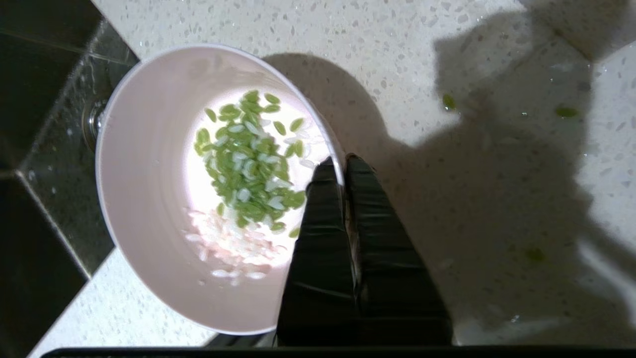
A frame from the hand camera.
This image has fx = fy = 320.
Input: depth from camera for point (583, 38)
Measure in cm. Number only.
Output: 12.5
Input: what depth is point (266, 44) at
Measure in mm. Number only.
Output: 178
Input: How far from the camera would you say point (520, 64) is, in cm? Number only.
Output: 13.7
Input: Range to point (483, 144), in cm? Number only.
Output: 14.7
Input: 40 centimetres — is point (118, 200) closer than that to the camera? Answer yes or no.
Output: Yes
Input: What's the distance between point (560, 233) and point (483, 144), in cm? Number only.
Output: 5.2
